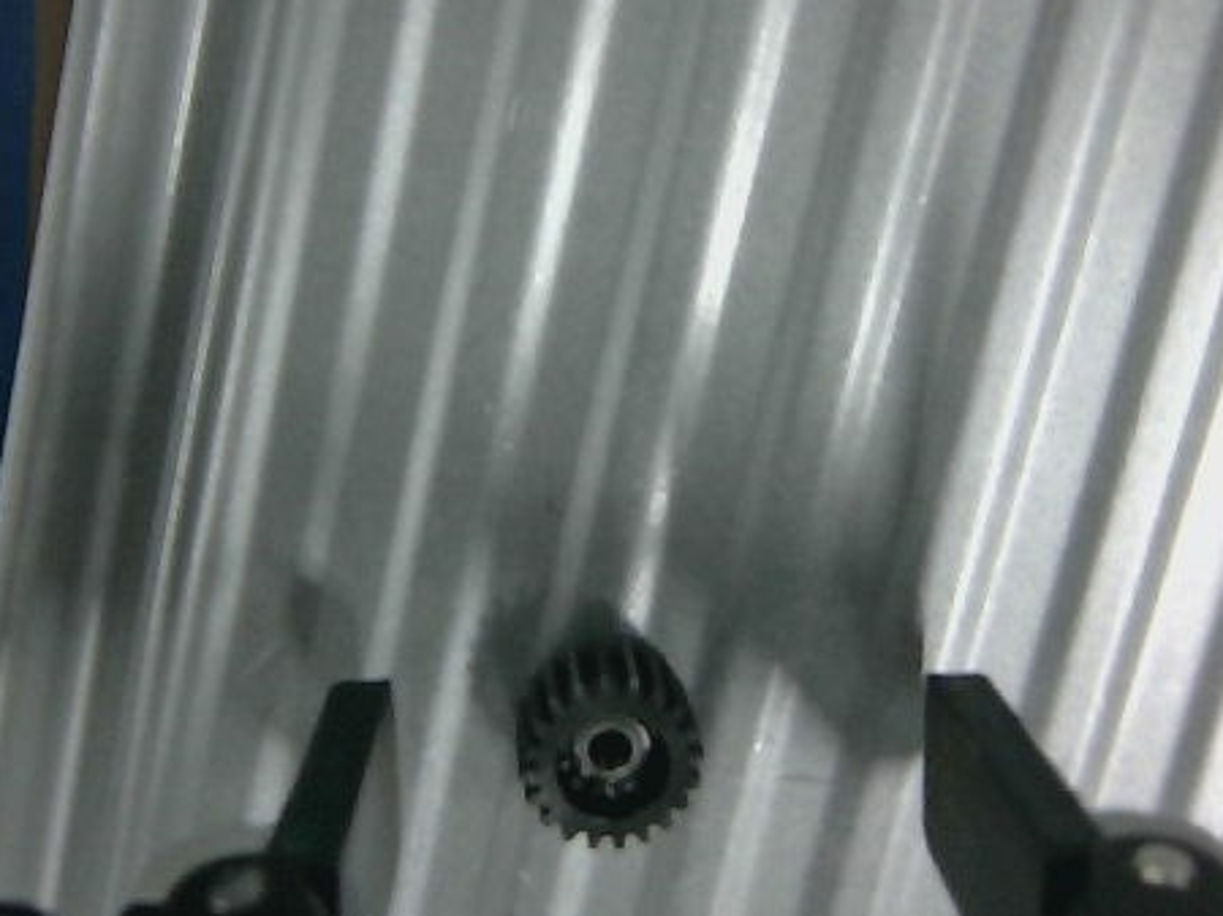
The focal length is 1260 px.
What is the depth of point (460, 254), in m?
0.149
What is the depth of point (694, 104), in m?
0.146
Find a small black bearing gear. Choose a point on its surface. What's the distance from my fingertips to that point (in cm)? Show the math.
Where the fingertips would meet: at (656, 740), depth ≈ 16.0 cm
Small black bearing gear: at (607, 743), depth ≈ 15.2 cm
Ahead = object depth - fingertip depth = 15.2 - 16.0 = -0.8 cm
Right of the fingertips ≈ -0.7 cm
Down from the fingertips ≈ -0.3 cm
Total distance = sqrt(ahead^2 + right^2 + down^2) = sqrt((-0.8)^2 + (-0.7)^2 + (-0.3)^2) = 1.1 cm
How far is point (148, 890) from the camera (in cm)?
15.8
